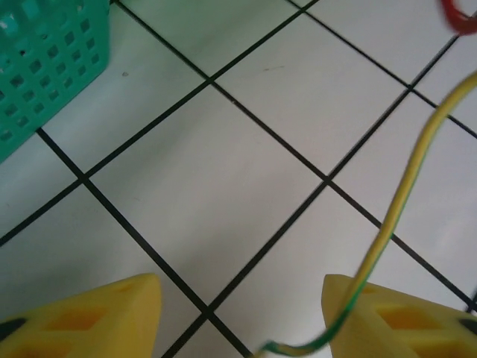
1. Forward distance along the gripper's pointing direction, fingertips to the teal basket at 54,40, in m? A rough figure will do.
0.08 m.
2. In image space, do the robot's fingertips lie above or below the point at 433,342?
Above.
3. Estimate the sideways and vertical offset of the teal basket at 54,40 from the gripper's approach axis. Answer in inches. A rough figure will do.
Left: 3 in; up: 3 in.
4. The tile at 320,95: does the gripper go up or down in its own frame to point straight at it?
Up.
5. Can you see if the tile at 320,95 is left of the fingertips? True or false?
False.
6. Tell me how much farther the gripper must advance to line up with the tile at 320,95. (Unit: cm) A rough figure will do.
14 cm.
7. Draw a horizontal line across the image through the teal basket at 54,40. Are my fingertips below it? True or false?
True.
